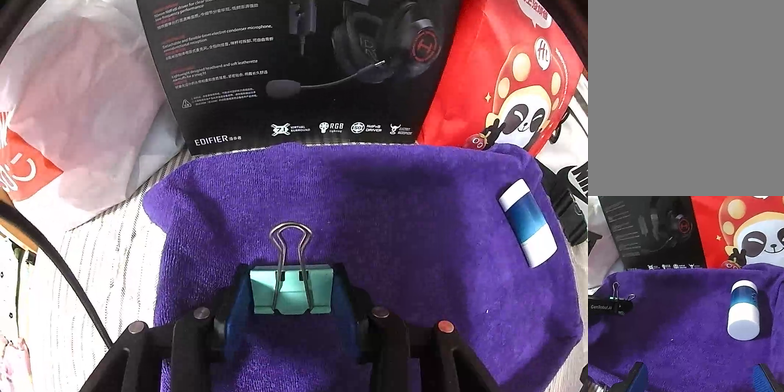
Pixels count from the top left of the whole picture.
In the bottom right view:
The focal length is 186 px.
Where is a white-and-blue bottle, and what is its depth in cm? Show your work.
Pixel: (744, 310)
Opposite edges: (729, 310), (759, 310)
Size in the image = 759 − 729 = 30 px
Real size ≈ 3.4 cm
Depth = focal length × real size / size in the image = 186 × 3.4 / 30 = 21.1 cm
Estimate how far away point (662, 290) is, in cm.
31.6
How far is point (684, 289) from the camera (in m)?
0.301
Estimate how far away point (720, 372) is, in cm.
18.7
